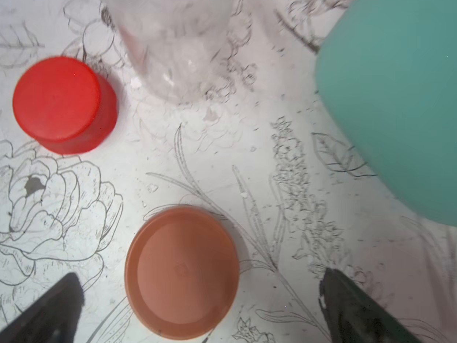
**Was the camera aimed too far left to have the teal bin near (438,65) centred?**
yes

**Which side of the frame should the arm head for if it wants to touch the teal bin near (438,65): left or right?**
right

